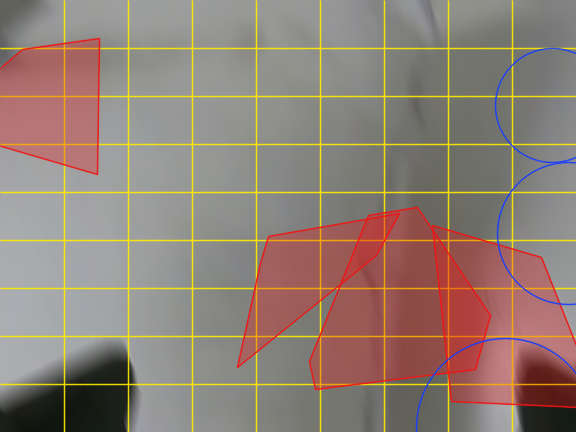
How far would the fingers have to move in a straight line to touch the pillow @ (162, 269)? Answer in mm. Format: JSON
{"answer_mm": 146}
